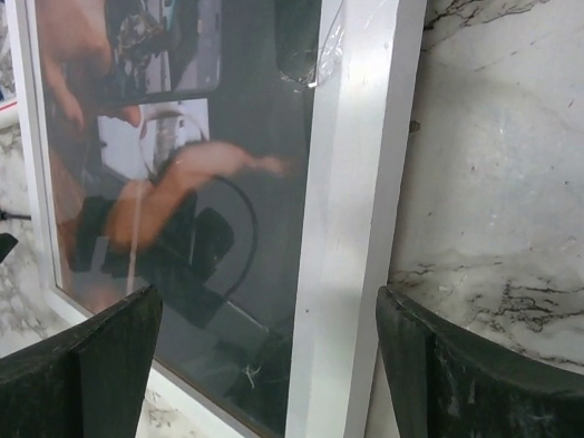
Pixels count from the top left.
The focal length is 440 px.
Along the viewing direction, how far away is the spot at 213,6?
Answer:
8.1 inches
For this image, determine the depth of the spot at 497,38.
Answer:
6.4 inches
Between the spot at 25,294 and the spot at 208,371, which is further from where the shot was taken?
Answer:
the spot at 25,294
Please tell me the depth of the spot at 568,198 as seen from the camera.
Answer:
6.0 inches
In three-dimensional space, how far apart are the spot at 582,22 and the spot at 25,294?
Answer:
22.7 inches
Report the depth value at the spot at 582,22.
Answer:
5.8 inches
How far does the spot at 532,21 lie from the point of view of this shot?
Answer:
6.1 inches
